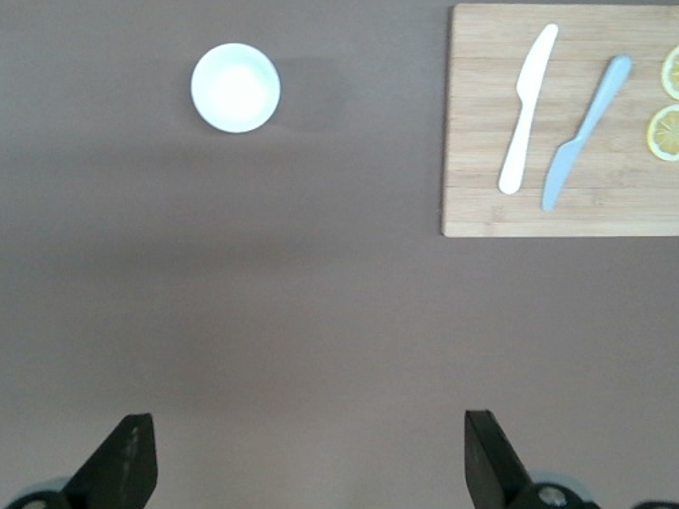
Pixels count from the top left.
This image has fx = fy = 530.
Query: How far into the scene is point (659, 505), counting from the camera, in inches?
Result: 3.9 inches
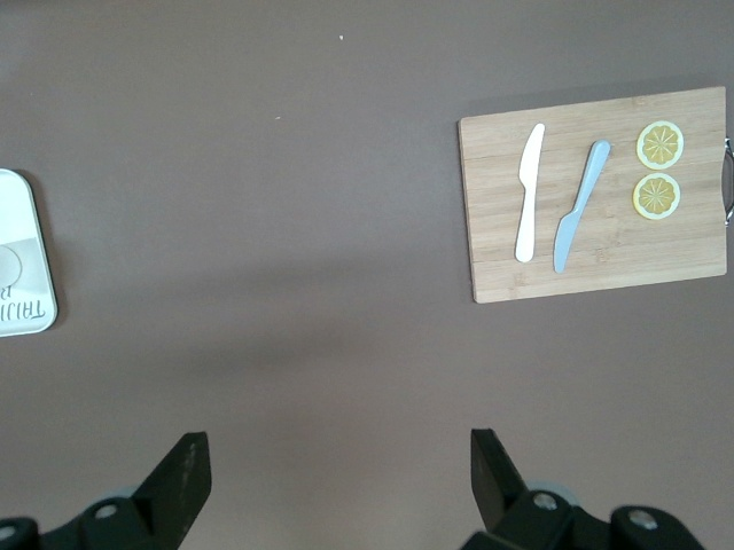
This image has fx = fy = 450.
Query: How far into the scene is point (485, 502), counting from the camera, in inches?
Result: 5.0 inches
